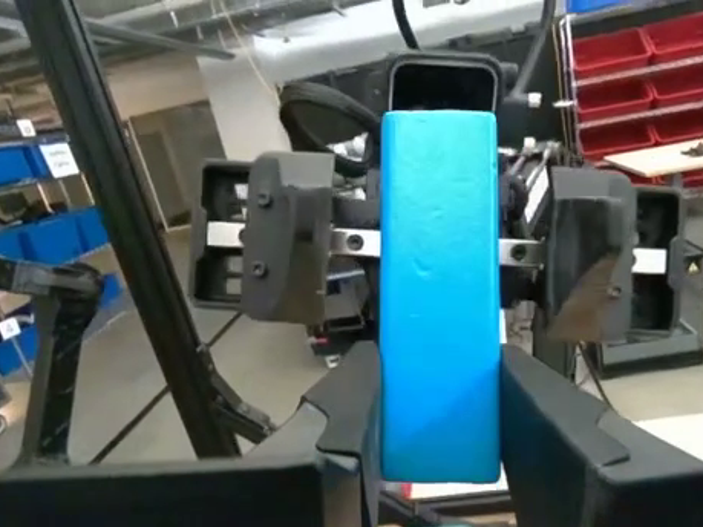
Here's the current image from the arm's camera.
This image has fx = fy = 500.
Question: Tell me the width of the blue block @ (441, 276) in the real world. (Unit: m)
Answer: Somewhere near 0.022 m.

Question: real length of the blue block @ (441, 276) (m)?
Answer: About 0.071 m.

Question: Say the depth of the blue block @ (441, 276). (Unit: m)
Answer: Estimated at 0.095 m.

